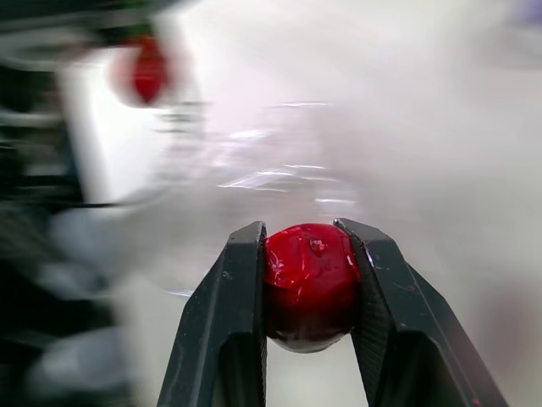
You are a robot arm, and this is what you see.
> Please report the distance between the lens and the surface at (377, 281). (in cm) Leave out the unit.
6.4
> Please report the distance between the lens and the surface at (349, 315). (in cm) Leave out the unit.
7.3
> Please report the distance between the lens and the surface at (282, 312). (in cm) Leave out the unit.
7.2
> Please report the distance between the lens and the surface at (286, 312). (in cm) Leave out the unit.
7.1
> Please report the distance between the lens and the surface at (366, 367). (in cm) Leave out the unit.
6.9
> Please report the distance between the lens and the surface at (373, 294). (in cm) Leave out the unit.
6.4
